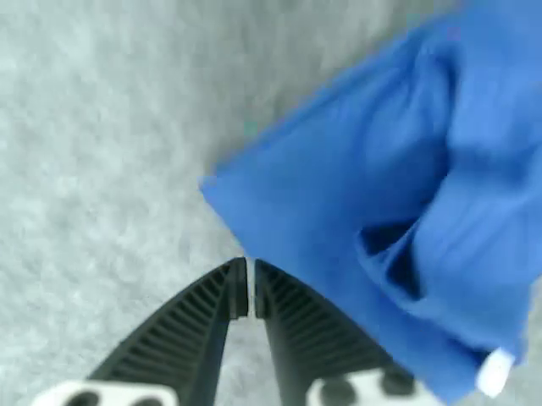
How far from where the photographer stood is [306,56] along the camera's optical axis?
17.2 cm

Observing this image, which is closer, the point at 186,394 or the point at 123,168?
the point at 186,394

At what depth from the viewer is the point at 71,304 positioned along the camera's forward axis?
0.199m

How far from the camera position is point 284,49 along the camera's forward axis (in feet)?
0.563

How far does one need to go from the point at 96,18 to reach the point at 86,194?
81mm

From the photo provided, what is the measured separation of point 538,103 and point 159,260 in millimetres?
179

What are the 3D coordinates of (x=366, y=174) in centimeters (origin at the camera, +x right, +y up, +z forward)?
(4.4, 1.3, 17.4)

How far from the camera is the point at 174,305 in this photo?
0.105 meters

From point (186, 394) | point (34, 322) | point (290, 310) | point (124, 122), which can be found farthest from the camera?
point (34, 322)

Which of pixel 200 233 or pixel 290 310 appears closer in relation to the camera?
pixel 290 310

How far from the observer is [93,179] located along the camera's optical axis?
0.608ft

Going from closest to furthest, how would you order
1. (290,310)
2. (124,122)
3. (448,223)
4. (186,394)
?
(186,394), (290,310), (448,223), (124,122)

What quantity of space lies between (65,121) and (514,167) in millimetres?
197

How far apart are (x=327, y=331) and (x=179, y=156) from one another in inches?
4.61

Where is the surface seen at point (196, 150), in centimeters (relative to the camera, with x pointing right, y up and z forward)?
(-3.5, 2.6, 18.1)

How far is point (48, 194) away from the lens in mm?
187

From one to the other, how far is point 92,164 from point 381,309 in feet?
0.494

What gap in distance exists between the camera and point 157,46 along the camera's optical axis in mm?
173

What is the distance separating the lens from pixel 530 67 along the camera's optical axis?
15.0 cm

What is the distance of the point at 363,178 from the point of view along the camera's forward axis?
0.574 ft

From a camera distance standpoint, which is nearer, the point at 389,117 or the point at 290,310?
the point at 290,310

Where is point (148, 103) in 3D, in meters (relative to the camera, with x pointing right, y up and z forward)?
(-0.056, 0.047, 0.178)

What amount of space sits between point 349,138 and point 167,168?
8.7cm
